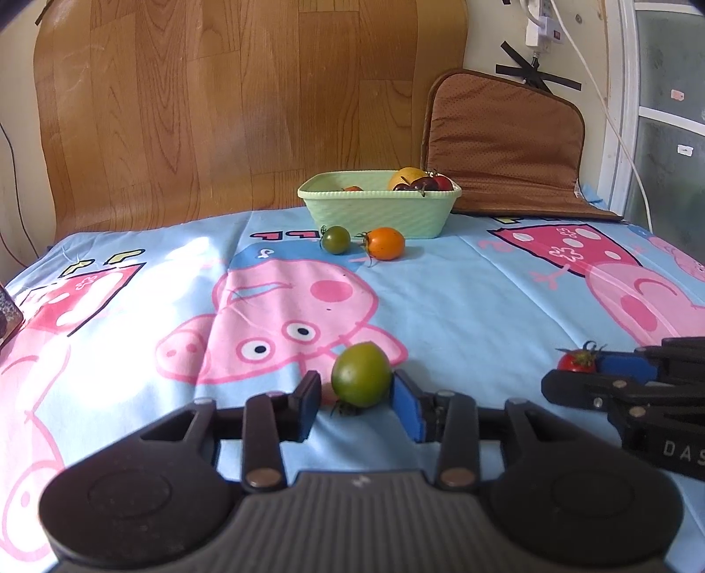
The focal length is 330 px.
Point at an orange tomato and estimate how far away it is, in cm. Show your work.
Pixel: (383, 243)
Opposite edges: (363, 243), (404, 243)
Size in the image = 404 - 363 = 41 px
Real size ≈ 3.6 cm
Depth = focal length × real size / size in the image = 330 × 3.6 / 41 = 29.0 cm
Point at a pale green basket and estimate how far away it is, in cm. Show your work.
Pixel: (414, 215)
Opposite edges: (303, 199), (452, 206)
Size in the image = √((452 - 303)² + (206 - 199)²) = 149 px
Real size ≈ 15.1 cm
Depth = focal length × real size / size in the image = 330 × 15.1 / 149 = 33.4 cm
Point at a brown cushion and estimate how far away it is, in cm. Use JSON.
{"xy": [507, 140], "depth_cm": 49.6}
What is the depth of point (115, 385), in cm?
15.7
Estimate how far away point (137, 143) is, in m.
0.394
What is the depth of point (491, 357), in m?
0.182
